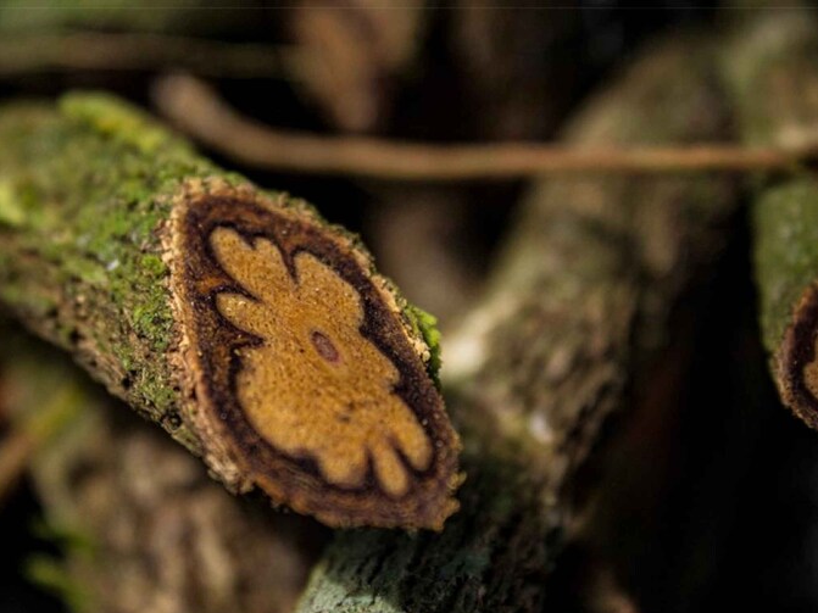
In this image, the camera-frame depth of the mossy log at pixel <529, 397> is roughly 363 mm.
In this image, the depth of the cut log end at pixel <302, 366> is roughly 265 mm.
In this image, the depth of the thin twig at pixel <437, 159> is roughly 409 mm.
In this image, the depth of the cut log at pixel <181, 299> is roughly 269 mm.
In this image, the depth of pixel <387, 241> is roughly 534 mm.
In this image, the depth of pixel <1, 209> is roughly 349 mm.
